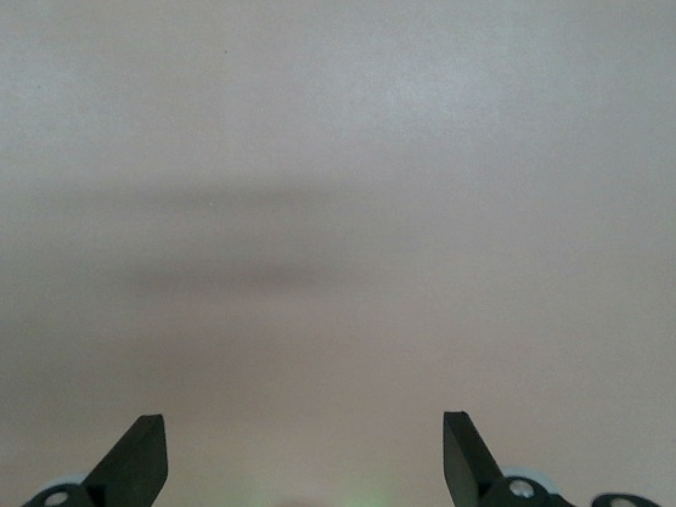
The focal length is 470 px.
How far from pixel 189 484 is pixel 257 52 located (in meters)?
0.624

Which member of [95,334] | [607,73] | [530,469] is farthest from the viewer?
[530,469]

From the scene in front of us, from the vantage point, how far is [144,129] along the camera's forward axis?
0.579 metres

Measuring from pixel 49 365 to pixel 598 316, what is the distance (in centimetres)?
76.6

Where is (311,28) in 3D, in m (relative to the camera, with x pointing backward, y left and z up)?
(-0.546, 0.031, 0.263)

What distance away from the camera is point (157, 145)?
0.584 meters

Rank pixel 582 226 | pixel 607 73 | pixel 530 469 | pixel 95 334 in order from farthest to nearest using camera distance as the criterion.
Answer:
1. pixel 530 469
2. pixel 95 334
3. pixel 582 226
4. pixel 607 73

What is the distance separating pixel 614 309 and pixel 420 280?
265 mm

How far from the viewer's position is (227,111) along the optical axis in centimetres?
57.1

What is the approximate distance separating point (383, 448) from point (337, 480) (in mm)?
90

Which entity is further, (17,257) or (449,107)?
(17,257)

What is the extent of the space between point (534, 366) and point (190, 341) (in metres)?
0.478

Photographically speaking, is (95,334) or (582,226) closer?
(582,226)

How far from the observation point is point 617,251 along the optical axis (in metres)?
0.606

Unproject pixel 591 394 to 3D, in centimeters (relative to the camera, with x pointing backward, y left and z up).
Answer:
(-66.0, -35.6, -19.8)

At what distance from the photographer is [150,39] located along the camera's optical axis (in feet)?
1.809

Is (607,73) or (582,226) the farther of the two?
(582,226)

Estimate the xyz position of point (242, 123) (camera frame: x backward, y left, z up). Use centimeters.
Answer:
(-57.5, 11.7, 16.0)

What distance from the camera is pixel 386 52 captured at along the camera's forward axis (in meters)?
0.551

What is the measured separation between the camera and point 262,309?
2.092ft

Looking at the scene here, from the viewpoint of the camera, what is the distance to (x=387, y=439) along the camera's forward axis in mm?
686

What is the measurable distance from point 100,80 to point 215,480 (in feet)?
1.910

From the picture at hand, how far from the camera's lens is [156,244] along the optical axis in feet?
2.025
